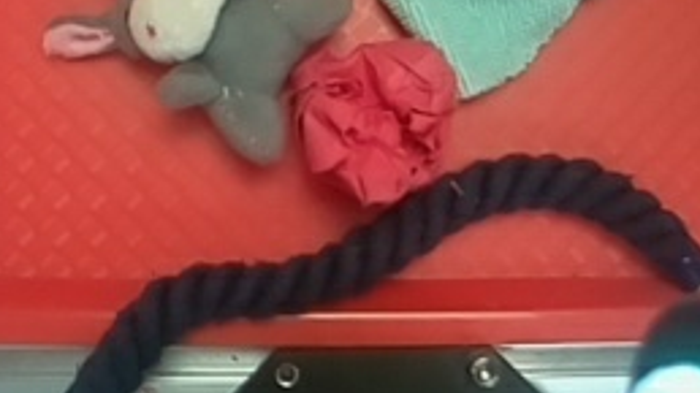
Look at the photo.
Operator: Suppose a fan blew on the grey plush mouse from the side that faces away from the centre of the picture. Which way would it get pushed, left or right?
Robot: right
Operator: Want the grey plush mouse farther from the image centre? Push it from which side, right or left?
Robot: right
